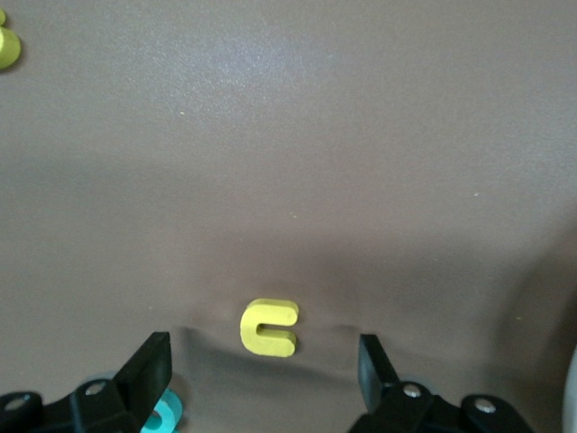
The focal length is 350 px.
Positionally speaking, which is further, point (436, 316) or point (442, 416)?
point (436, 316)

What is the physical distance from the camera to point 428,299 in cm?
14.9

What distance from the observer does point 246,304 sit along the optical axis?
6.15 inches

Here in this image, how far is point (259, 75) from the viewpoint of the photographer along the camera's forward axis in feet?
0.47

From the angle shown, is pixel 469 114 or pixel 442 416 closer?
pixel 442 416

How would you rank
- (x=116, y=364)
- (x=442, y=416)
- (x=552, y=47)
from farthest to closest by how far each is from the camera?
1. (x=116, y=364)
2. (x=552, y=47)
3. (x=442, y=416)

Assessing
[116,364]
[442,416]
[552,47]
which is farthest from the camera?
[116,364]

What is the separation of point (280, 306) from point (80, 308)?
0.10 m

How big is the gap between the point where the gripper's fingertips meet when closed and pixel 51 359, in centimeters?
10.6

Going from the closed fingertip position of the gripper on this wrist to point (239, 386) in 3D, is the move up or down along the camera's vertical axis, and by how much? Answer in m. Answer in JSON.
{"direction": "down", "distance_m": 0.019}

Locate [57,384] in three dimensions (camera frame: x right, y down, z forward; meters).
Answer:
(-0.114, 0.082, 0.169)

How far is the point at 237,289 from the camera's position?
0.511 ft

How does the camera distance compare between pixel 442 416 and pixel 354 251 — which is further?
pixel 354 251

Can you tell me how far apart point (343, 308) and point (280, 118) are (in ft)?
0.28

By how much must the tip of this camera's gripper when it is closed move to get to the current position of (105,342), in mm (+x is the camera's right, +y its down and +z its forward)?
(-77, -1, 0)

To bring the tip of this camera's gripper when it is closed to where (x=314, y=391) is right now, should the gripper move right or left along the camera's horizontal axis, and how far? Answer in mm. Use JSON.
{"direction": "right", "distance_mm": 22}

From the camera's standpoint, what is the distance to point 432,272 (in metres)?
0.15

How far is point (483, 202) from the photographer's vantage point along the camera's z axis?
143 mm

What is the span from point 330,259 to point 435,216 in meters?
0.05

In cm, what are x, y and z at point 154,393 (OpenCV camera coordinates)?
(-5.2, 6.7, 13.3)

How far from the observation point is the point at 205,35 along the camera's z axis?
143 millimetres

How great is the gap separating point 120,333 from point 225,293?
55 millimetres

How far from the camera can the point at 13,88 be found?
15.2cm

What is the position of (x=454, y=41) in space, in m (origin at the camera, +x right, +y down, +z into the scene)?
(0.065, -0.069, 0.136)

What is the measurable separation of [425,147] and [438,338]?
0.270 feet

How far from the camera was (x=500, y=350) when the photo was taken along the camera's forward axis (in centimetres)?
14.9
